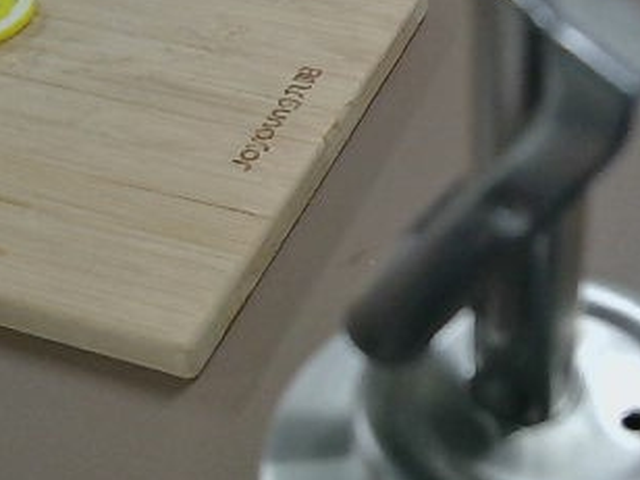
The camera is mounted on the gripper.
(1) Give me the depth of pixel (13, 306).
Solution: 33.2 cm
(2) Distance of pixel (418, 242) from the lens?
Solution: 12.1 cm
(3) From this vantage point, how far off is pixel (541, 377)?
Solution: 12.8 cm
(4) Determine whether pixel (190, 312) is positioned at a distance of less than 20 cm from the camera.
Solution: No
(5) does the camera sit more than 50 cm from pixel (88, 258)
Solution: No
(6) Measured from the camera, is pixel (190, 217) farther than pixel (458, 470)?
Solution: Yes
(7) Distance, pixel (418, 242) to pixel (190, 312)?
Solution: 20.7 cm
(8) What's the as-the-crow-flies distance from pixel (190, 217) to pixel (541, 377)?
Solution: 23.7 cm
